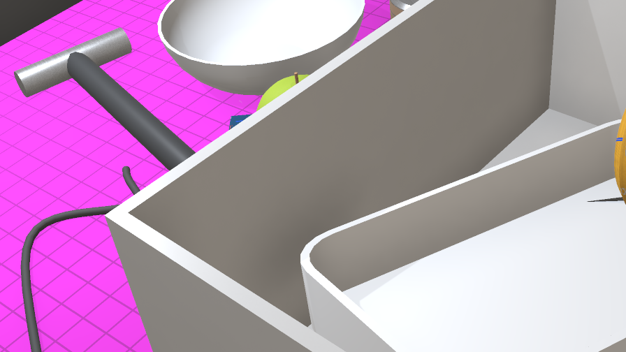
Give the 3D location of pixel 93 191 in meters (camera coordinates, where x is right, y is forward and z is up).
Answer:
(-0.176, 0.695, -0.012)

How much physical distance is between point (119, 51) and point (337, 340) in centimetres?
48.8

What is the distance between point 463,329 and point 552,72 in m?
0.299

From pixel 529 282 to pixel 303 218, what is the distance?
133mm

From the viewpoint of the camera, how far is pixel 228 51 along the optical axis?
32.67 inches

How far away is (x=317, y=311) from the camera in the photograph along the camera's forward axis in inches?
18.22

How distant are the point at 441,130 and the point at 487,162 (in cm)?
8.6

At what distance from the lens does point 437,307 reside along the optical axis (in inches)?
18.86

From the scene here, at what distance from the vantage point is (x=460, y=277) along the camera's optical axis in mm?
503

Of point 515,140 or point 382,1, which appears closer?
point 515,140

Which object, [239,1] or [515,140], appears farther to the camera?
[239,1]

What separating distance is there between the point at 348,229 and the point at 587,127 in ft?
0.915

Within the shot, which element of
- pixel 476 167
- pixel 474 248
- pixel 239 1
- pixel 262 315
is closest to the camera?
pixel 262 315

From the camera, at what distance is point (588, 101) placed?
0.675 metres

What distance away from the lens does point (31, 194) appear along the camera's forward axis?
0.701 meters

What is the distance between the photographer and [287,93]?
1.521 ft

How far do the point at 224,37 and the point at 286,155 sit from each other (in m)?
0.390

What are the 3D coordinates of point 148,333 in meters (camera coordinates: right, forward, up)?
(-0.086, 0.451, -0.082)

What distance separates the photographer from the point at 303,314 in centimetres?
54.6

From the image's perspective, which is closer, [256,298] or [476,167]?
[256,298]

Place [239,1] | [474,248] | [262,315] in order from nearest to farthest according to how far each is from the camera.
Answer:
1. [262,315]
2. [474,248]
3. [239,1]

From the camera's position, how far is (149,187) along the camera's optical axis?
414 mm

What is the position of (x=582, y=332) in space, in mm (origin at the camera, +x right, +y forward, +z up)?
(137, 441, -80)
